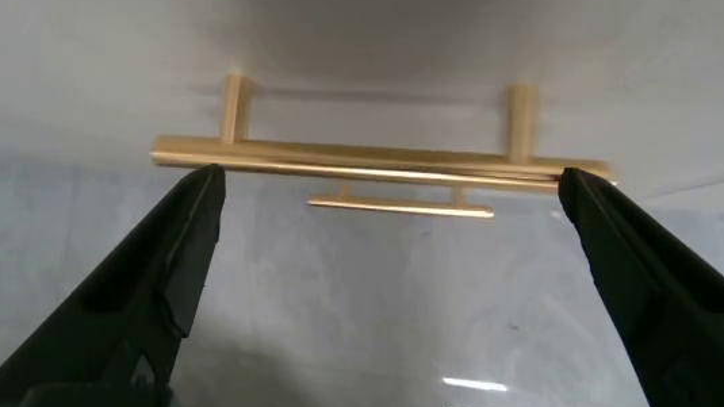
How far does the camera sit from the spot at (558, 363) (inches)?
20.5 in

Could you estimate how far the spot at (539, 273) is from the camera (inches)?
20.9 in

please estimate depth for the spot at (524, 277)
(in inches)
21.0 in

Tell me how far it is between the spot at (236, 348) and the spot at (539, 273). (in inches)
15.5 in

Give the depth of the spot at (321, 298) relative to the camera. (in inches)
22.3 in

